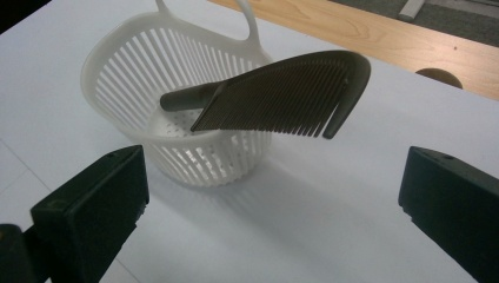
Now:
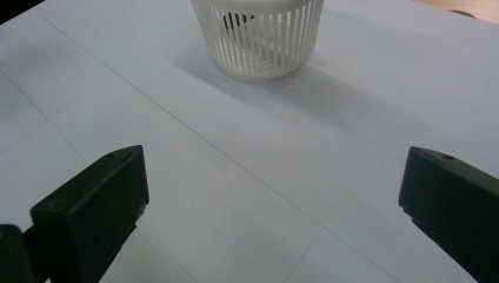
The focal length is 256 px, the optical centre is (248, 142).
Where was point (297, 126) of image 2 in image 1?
[252, 259]
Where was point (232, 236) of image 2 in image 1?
out of view
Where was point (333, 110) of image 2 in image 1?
[297, 231]
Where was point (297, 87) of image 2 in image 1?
[252, 195]
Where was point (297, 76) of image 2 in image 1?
[252, 177]
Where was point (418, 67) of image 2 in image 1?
[397, 160]
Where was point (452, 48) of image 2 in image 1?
[435, 131]
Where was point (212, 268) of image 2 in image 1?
out of view
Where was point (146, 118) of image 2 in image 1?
hidden
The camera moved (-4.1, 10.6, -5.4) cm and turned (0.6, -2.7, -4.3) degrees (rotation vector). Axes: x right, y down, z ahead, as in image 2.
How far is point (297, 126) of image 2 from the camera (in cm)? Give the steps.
In image 1: (252, 259)
Lens distortion: small
Corrected for the turn = (252, 259) rotated by (-0.6, 2.7, 4.3) degrees = (255, 263)
Disparity in y = 263 − 126 = 137 px
Pixels from centre = 263 − 142 = 121 px
Depth = (focal length × move down − pixels from centre × move ahead) / disparity = (256 × 10.6 − 121 × (-5.4)) / 137 = (2713.6 − (-653.4)) / 137 = 3367 / 137 = 24.6 cm
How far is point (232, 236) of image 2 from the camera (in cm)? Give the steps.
In image 1: out of view, so can't triangulate
Depth ≈ 20.1 cm
